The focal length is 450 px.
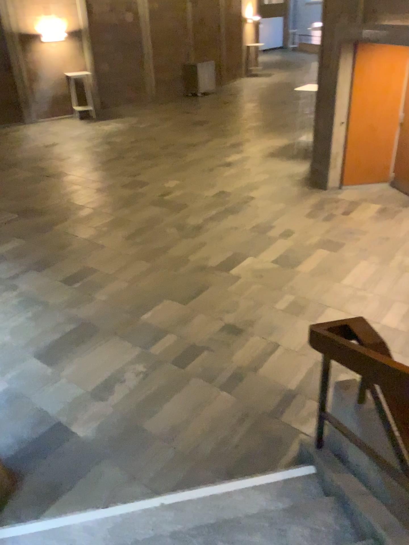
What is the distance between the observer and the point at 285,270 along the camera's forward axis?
15.9ft

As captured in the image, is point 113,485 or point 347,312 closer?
point 113,485

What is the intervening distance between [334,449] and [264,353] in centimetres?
121

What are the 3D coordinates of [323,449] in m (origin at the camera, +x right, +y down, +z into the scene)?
(0.70, 1.07, 2.63)

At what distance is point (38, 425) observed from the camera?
315cm

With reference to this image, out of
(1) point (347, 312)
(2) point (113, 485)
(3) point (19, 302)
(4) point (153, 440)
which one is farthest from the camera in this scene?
(3) point (19, 302)

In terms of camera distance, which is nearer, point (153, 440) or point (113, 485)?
point (113, 485)

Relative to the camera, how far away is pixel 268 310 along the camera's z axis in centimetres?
425

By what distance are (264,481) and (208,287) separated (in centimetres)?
234

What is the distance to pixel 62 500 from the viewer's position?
2.64 metres

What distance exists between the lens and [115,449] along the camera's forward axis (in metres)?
2.96

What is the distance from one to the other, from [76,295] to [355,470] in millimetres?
3183

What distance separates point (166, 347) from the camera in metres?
3.88

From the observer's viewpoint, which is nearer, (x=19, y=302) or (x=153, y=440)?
(x=153, y=440)

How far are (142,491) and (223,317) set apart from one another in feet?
6.05

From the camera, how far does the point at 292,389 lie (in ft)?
11.0

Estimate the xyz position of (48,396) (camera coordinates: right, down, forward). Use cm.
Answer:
(-117, 98, 342)

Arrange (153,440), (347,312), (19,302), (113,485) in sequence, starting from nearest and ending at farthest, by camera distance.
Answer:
(113,485) → (153,440) → (347,312) → (19,302)

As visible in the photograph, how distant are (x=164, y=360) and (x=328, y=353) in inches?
73.7

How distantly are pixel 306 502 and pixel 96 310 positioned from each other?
272 centimetres

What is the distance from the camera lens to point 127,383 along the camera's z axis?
11.5 ft

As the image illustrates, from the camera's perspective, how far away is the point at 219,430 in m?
3.07

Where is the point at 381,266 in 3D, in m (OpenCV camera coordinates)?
(1.89, 0.00, 4.80)
